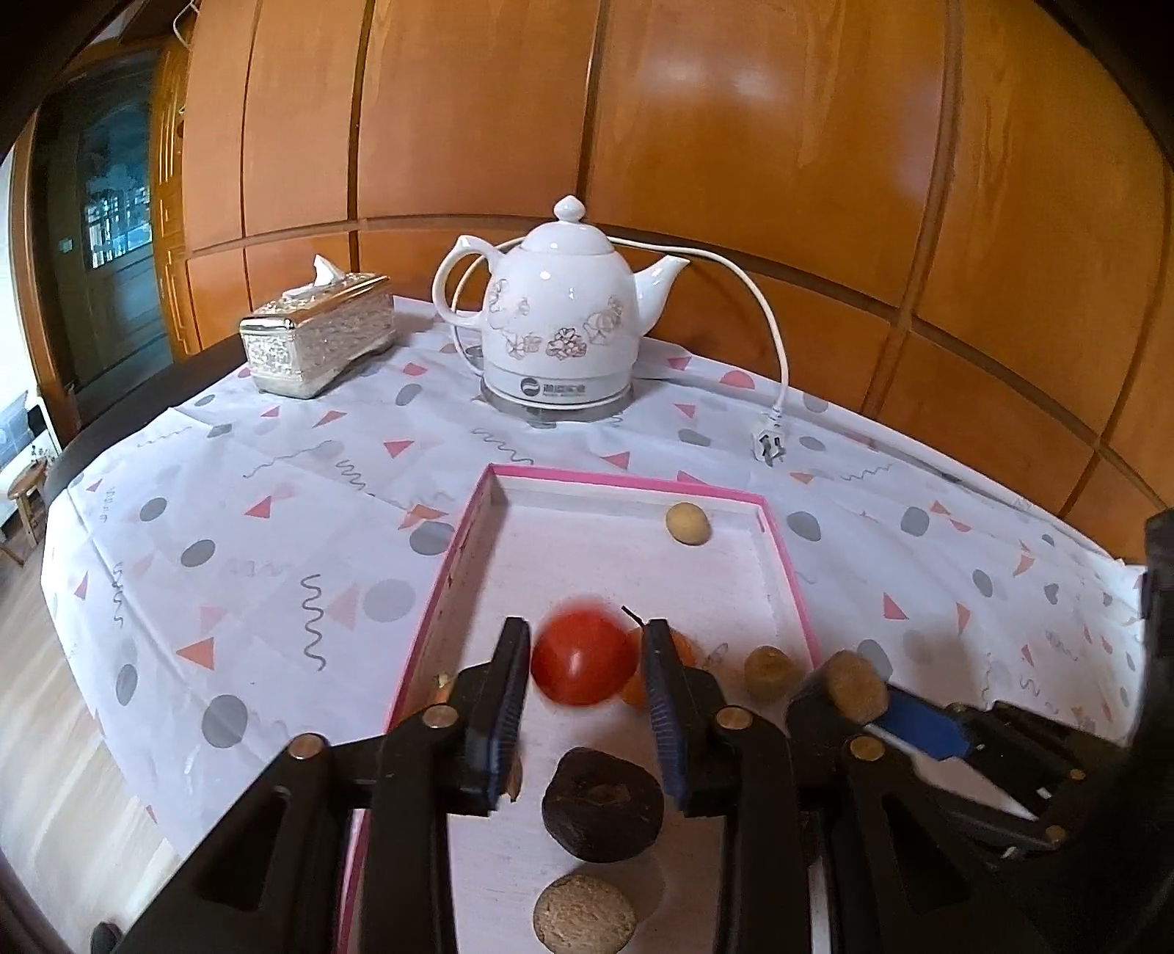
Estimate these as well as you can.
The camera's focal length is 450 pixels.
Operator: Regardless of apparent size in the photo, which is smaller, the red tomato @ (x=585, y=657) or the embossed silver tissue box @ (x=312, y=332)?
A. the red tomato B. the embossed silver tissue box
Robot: A.
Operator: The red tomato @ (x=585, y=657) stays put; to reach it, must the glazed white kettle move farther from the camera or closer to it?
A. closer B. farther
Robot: A.
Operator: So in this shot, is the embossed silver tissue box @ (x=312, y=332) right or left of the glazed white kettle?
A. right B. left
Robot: B.
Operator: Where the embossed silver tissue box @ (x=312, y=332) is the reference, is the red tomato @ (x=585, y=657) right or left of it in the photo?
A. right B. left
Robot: A.
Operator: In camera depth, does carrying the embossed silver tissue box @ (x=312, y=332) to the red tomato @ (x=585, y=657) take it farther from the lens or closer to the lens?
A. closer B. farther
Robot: A.
